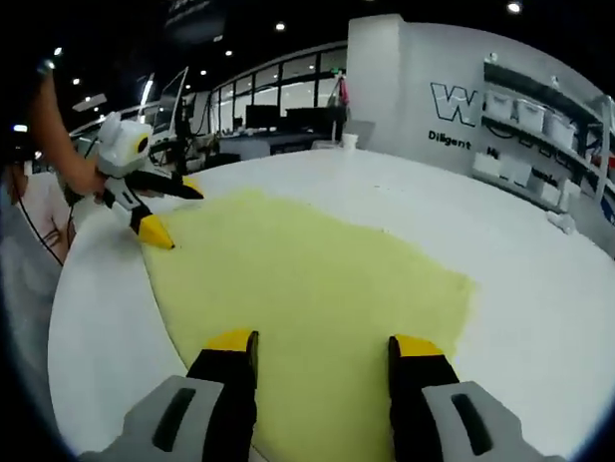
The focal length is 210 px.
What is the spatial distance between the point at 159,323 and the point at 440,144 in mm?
2689

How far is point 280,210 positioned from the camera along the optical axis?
28.7 centimetres

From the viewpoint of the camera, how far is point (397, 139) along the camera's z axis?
2216 mm

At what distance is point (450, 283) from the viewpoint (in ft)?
0.509

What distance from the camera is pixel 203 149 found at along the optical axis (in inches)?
162.33

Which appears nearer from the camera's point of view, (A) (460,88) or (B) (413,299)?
(B) (413,299)

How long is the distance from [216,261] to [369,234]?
0.537 ft

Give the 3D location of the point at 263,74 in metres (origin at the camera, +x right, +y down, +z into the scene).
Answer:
(-1.071, -3.625, 3.828)

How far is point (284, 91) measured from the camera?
12.121 feet

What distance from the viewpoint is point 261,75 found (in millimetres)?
3878

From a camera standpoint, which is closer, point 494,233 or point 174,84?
point 494,233

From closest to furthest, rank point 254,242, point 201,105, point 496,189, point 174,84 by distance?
point 254,242
point 174,84
point 496,189
point 201,105

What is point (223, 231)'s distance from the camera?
9.30 inches

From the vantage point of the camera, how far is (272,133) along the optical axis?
2287 millimetres

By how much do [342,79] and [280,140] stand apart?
1.147 metres

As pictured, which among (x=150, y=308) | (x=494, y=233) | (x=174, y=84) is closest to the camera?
(x=150, y=308)

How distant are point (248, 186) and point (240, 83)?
577.9 cm

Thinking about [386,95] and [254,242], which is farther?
[386,95]

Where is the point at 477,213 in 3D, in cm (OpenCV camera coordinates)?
(34.4, -4.0, 32.5)

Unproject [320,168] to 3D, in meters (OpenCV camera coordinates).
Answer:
(0.034, -0.172, 0.560)

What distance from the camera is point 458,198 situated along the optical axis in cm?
39.8

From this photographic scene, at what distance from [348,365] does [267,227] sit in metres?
0.179

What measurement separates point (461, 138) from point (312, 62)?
9.703 ft
